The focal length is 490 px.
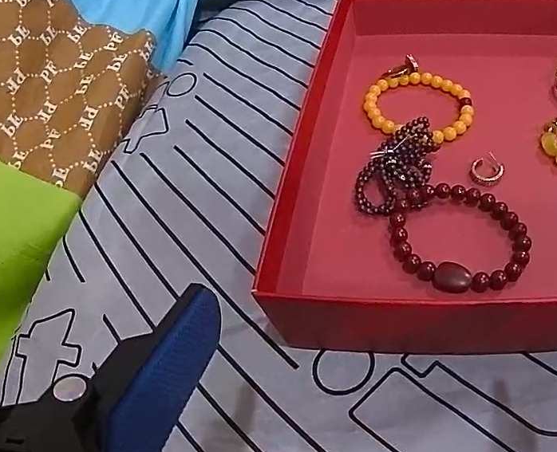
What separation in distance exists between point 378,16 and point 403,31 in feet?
0.069

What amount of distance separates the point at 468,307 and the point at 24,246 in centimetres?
26.6

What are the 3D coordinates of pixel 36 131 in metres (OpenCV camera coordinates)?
(-0.182, -0.060, 0.328)

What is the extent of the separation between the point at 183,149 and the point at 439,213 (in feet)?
0.525

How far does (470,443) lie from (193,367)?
0.393ft

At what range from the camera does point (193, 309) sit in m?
0.106

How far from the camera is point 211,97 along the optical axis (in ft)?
1.074

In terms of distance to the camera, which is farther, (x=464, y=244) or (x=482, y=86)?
(x=482, y=86)

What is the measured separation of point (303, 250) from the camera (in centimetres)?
22.4

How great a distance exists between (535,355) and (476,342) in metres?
0.030

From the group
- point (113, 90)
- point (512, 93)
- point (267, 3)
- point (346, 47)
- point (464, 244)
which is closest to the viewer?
point (464, 244)

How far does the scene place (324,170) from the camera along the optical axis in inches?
10.13

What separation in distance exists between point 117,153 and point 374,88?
17.6 cm

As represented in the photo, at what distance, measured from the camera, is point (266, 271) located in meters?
0.180

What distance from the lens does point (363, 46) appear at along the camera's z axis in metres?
0.323

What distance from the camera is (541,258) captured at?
19.9 cm

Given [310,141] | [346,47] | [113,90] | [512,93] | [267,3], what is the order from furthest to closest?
[267,3] > [113,90] > [346,47] > [512,93] > [310,141]

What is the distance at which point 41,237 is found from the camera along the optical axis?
0.295 meters

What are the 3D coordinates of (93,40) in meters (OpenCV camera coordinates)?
(-0.159, -0.142, 0.365)

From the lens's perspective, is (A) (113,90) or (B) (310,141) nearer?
(B) (310,141)

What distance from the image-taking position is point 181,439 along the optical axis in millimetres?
195

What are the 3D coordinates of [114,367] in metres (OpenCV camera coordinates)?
(-0.031, 0.027, 0.086)

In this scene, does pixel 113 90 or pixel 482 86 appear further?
pixel 113 90
